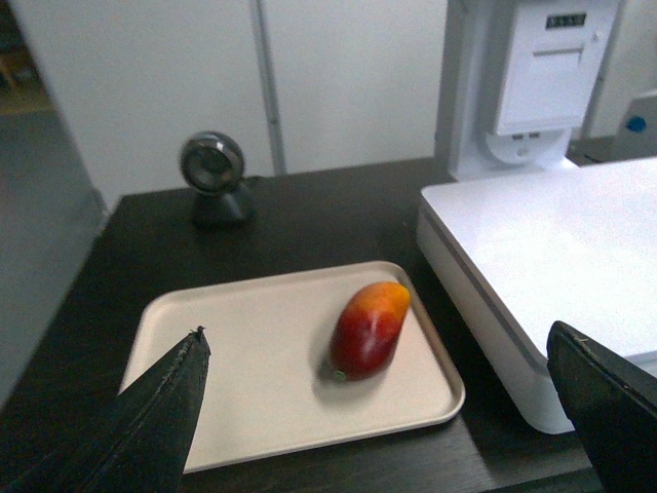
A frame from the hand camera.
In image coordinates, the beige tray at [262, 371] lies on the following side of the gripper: left.
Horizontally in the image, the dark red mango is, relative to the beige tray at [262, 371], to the right.
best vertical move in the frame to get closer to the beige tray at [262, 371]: down
